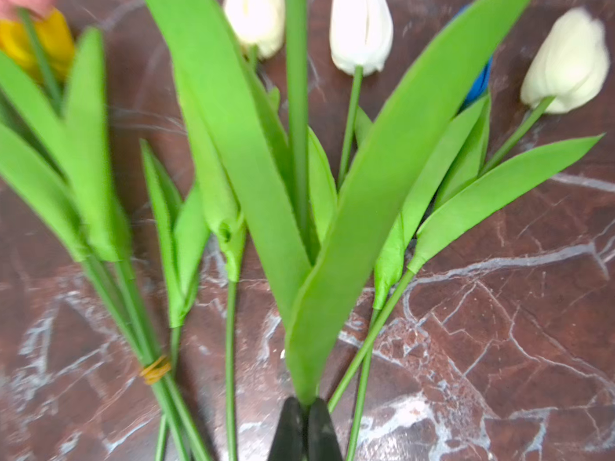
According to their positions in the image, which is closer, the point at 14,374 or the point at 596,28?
the point at 596,28

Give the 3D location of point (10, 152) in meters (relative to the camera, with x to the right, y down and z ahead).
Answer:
(-0.149, -0.037, 0.146)

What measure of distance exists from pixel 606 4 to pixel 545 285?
16.4cm

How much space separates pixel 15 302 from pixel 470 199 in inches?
11.45

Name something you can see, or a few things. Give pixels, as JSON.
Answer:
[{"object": "yellow rubber band", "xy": [156, 369]}]

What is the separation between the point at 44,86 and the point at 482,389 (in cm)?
30.5

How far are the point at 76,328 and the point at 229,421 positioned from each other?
0.380 ft

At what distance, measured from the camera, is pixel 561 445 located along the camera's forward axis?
0.185m

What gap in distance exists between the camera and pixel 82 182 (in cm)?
15.7

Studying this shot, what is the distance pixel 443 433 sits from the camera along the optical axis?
18.6cm

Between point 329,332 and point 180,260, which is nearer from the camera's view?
point 329,332

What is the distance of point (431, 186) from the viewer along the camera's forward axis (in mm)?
171

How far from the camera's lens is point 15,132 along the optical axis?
157mm

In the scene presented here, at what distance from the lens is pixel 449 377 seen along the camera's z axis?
0.611 ft

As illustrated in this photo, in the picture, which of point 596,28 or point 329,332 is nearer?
point 329,332

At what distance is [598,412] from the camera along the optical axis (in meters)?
0.185

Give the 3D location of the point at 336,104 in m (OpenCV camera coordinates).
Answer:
(0.018, -0.073, 0.187)

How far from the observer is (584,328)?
186 mm
